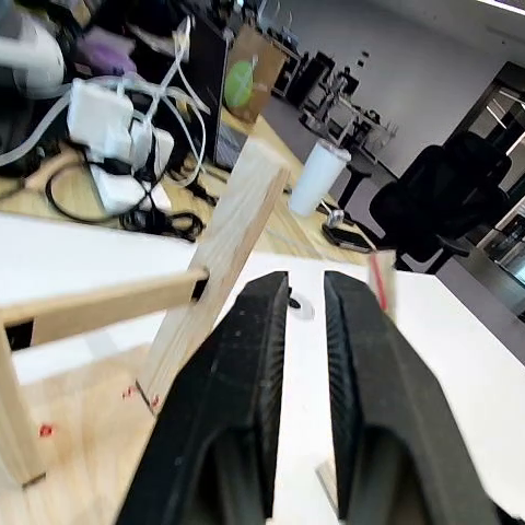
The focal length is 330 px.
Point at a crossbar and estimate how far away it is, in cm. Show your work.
Pixel: (103, 307)
Edge pixels: (100, 287), (107, 325)
Size in pixels = sqrt((107 - 100)^2 + (325 - 287)^2) = 39 px
True size ≈ 2.4 cm
Distance = focal length * true size / size in pixels = 330 * 2.4 / 39 = 20.3 cm
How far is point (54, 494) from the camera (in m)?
0.208
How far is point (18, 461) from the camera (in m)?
0.183
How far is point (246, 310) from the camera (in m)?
0.077
